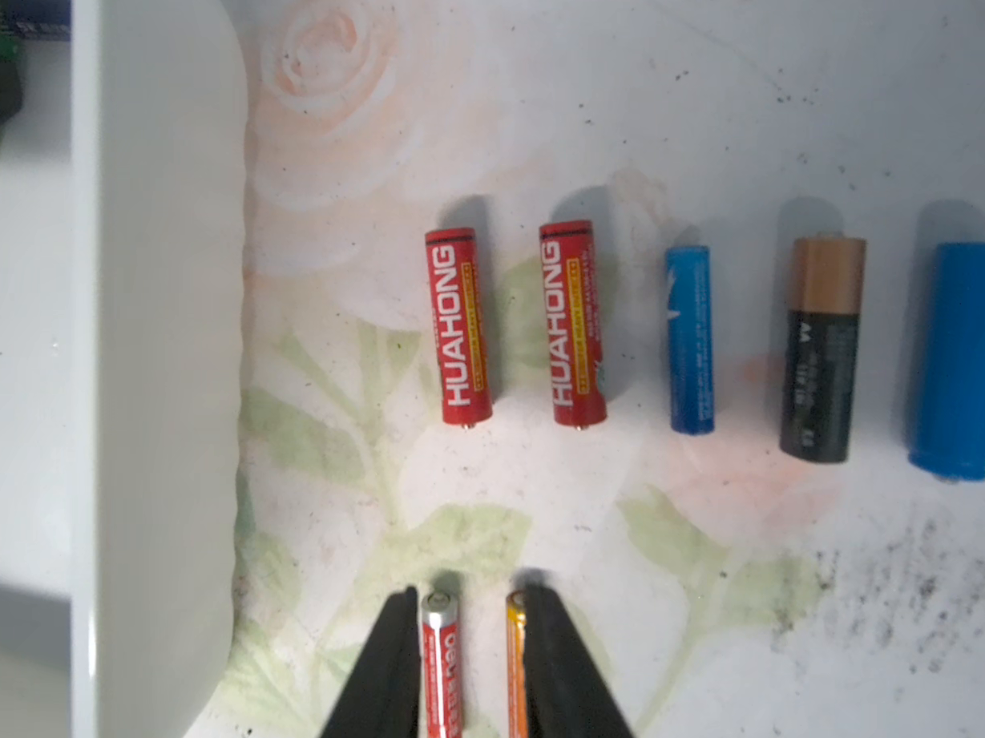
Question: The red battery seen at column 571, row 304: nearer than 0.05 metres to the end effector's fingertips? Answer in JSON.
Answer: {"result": false}

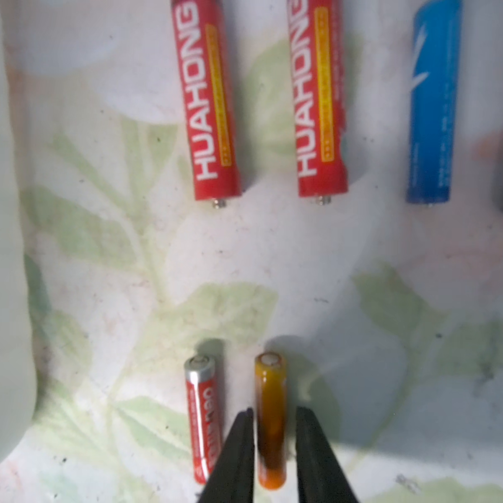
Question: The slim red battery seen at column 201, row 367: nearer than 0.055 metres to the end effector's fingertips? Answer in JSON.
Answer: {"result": true}

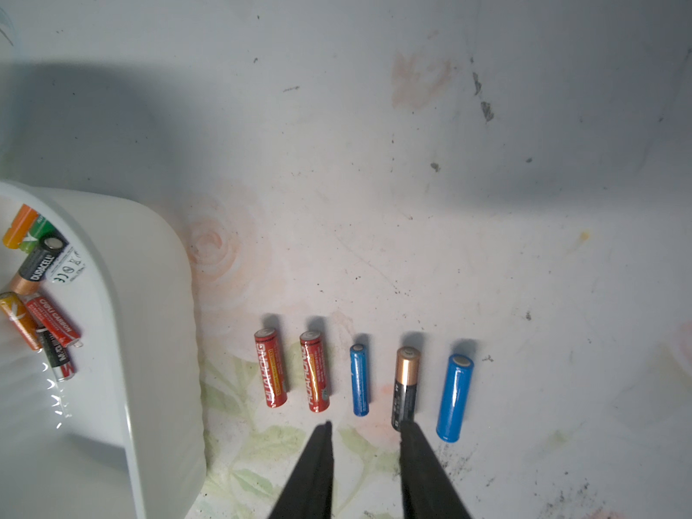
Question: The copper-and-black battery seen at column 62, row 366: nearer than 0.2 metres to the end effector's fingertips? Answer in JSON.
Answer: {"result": false}

